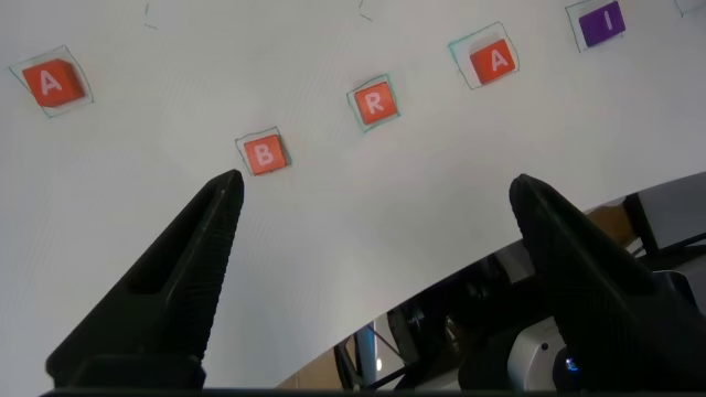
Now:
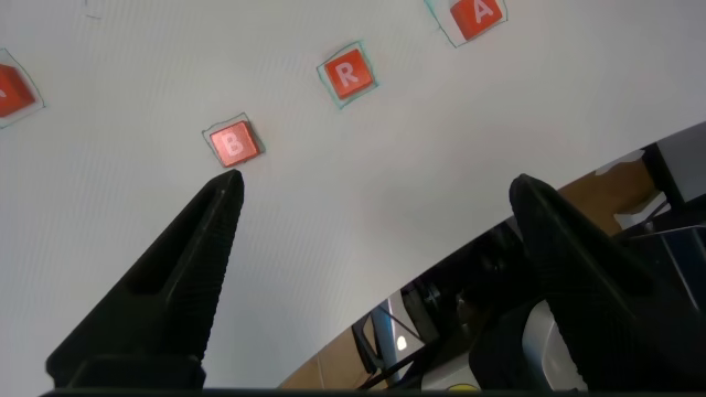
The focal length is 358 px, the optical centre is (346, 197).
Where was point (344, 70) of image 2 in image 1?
[373, 99]
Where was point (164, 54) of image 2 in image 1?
[210, 66]
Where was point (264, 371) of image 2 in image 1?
[264, 371]
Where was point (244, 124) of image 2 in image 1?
[276, 137]
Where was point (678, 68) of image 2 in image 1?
[661, 129]
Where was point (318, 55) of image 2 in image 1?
[349, 83]
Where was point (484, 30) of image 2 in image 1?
[499, 77]
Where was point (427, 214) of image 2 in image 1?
[432, 236]
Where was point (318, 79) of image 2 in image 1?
[347, 104]
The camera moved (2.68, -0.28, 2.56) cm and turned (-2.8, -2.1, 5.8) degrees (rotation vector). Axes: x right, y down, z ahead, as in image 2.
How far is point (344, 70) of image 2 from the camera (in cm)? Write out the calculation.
Match in image 1: (373, 99)
Lens distortion: small
Corrected for the turn = (373, 99) rotated by (2.8, 2.1, -5.8) degrees = (376, 77)
Disparity in x = 376 - 344 = 32 px
Pixels from centre = 376 - 346 = 30 px
Depth = (focal length * move right - pixels from centre * move ahead) / disparity = (358 * 2.68 - 30 * 2.56) / 32 = (959.44 - 76.8) / 32 = 882.64 / 32 = 27.6 cm
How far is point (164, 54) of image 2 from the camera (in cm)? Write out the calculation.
Match in image 1: (210, 66)
Lens distortion: small
Corrected for the turn = (210, 66) rotated by (2.8, 2.1, -5.8) degrees = (209, 62)
Disparity in x = 209 - 164 = 45 px
Pixels from centre = 209 - 346 = -137 px
Depth = (focal length * move right - pixels from centre * move ahead) / disparity = (358 * 2.68 - (-137) * 2.56) / 45 = (959.44 - (-350.72)) / 45 = 1310.16 / 45 = 29.1 cm
